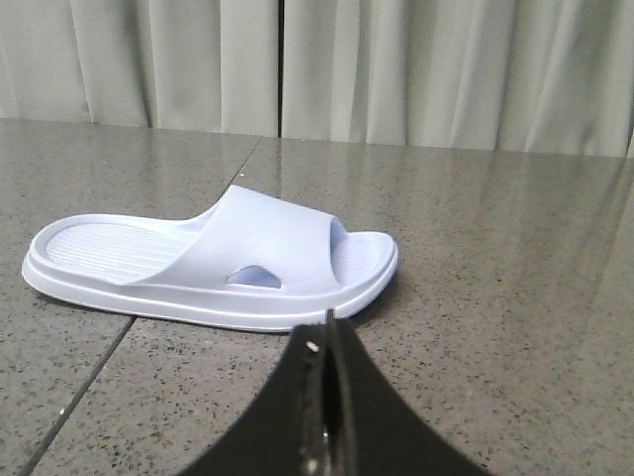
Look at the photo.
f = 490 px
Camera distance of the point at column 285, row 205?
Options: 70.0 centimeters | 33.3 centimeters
33.3 centimeters
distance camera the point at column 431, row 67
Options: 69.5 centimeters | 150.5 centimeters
69.5 centimeters
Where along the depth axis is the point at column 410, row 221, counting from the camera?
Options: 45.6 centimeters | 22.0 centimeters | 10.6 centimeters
45.6 centimeters
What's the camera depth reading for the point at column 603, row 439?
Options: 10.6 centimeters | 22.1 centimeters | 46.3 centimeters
22.1 centimeters
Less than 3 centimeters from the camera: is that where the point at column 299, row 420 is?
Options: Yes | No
No
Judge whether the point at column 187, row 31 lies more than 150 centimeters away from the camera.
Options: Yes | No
No
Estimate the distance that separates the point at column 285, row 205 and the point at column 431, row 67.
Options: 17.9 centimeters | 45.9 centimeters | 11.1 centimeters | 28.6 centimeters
45.9 centimeters
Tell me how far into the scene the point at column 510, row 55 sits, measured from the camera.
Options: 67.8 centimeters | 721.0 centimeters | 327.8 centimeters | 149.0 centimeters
67.8 centimeters
